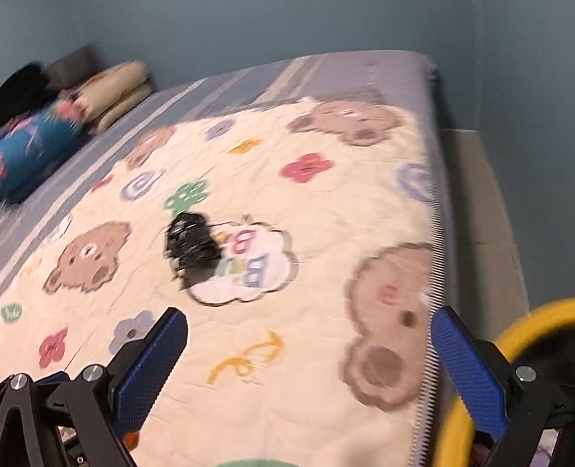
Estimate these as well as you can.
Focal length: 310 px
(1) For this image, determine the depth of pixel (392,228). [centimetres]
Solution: About 35.3 centimetres from the camera.
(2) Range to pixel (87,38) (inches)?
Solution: 66.1 inches, roughly.
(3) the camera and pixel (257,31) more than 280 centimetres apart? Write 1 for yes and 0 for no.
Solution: 0
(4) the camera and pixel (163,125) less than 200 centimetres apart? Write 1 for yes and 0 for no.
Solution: 1
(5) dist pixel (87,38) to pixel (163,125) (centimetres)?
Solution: ~168.1 centimetres
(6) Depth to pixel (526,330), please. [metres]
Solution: I'd estimate 0.187 metres.
